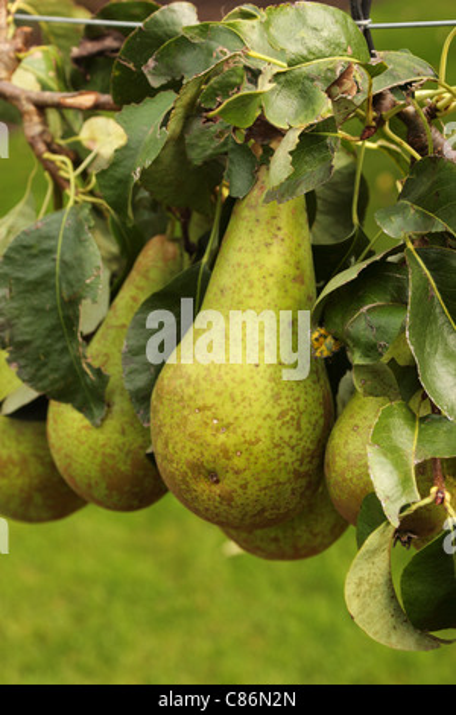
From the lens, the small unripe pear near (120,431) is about 57.4cm away.
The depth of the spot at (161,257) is 59.9cm.
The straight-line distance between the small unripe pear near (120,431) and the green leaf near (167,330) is 4.6cm.
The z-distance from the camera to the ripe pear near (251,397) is 50.3cm.
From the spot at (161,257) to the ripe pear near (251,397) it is 11.5cm.
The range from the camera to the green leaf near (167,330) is 55.9cm.
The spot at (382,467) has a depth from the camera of 46.6cm.
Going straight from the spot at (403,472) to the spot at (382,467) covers 0.7cm.
